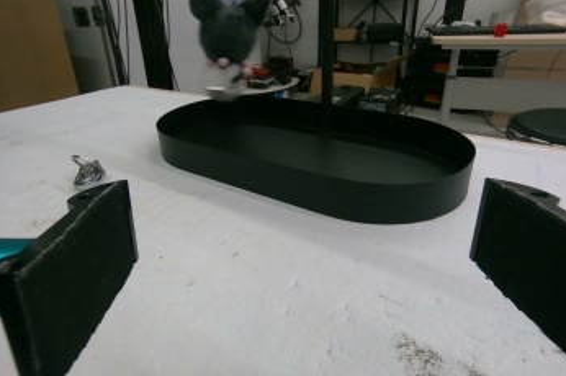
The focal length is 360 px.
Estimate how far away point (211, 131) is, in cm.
40.4
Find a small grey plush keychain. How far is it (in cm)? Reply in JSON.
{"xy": [229, 35], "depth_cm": 34.5}
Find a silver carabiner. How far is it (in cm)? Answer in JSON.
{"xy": [87, 172], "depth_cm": 31.0}
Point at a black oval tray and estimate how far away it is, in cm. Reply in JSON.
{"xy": [319, 159], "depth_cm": 32.3}
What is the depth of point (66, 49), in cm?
185.0
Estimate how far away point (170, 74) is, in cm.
150.8
